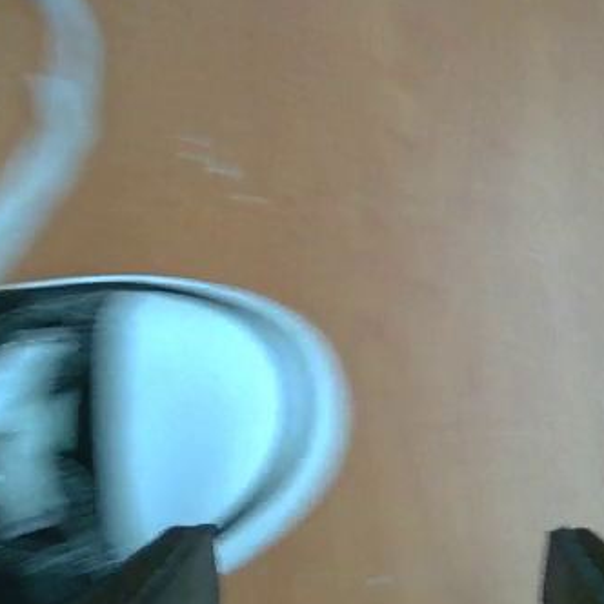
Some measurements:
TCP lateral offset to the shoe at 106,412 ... 0.065 meters to the left.
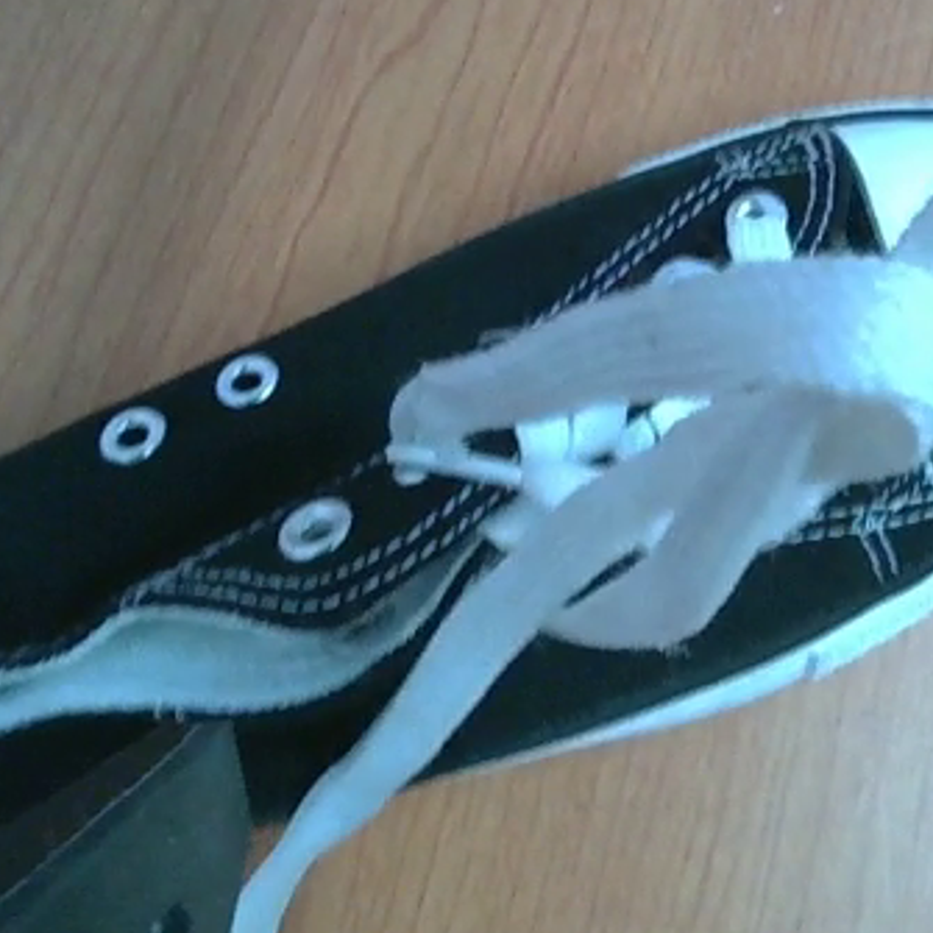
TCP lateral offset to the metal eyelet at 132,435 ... 0.071 meters to the left.
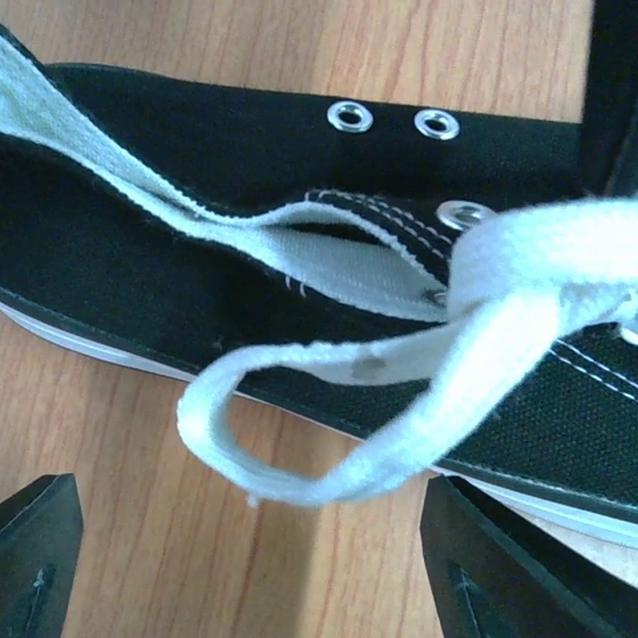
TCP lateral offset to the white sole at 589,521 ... 0.069 meters to the right.
